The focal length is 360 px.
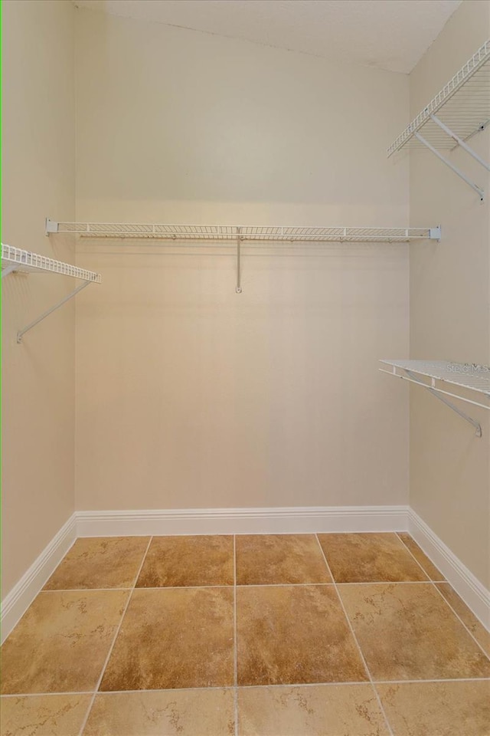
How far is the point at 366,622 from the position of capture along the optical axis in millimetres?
1412

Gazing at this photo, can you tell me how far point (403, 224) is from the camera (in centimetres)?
198

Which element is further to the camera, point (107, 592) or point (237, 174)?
point (237, 174)

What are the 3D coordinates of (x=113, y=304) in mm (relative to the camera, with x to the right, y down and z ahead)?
(-722, -347, 1958)

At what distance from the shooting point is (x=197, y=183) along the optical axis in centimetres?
193

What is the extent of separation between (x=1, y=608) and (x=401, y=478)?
6.46ft

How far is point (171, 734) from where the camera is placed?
1.03 meters

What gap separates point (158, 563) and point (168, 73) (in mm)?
2544

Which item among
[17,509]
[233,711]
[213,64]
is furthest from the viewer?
[213,64]

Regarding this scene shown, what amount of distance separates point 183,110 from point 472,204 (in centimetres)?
152

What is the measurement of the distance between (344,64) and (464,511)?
2.35 m

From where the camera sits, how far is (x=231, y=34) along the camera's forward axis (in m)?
1.88

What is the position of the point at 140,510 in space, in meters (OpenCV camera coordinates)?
(-0.59, 0.80, 2.00)

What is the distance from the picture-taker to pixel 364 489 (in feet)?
6.72

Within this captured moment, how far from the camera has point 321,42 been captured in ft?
5.98

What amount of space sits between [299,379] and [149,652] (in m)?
1.37

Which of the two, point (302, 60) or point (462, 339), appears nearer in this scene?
point (462, 339)

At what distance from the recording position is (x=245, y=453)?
202cm

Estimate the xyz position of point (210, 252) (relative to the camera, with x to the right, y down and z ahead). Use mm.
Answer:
(-192, -634, 1960)

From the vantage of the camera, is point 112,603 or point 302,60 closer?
point 112,603

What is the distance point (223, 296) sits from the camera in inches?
77.8

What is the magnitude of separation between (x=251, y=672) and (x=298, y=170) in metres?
2.26

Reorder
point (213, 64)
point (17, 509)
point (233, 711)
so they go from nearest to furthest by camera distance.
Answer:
point (233, 711) < point (17, 509) < point (213, 64)
